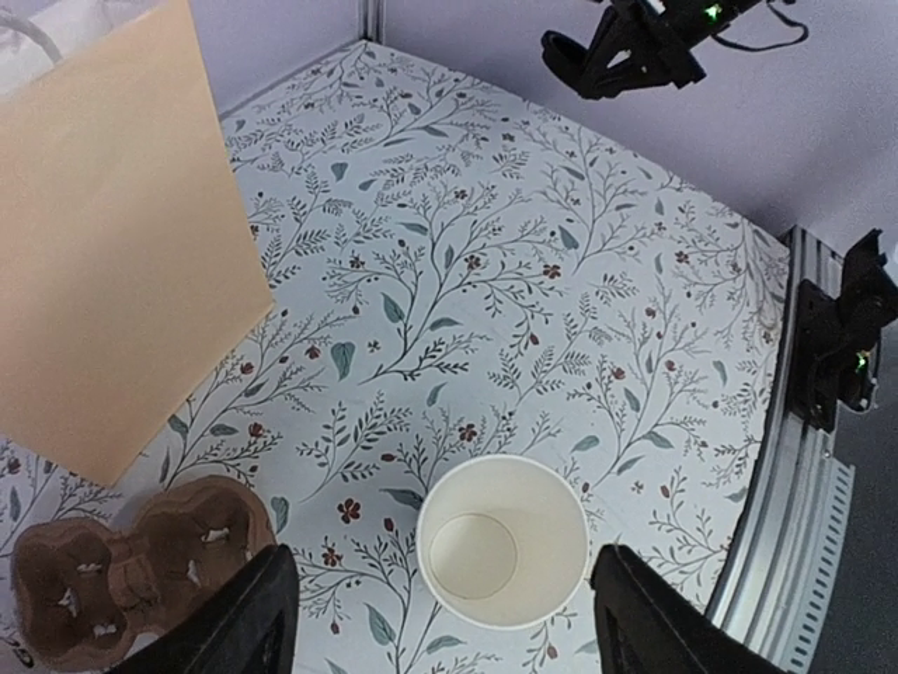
Gripper-view vertical move to the tan paper bag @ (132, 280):
Up.
approach-axis distance from fingertips to the tan paper bag:
160mm.
lateral gap from the jaws to the cup:
Right 40mm.
the tan paper bag side relative to gripper (left/right):
Left.
the cup depth (from camera):
315mm.
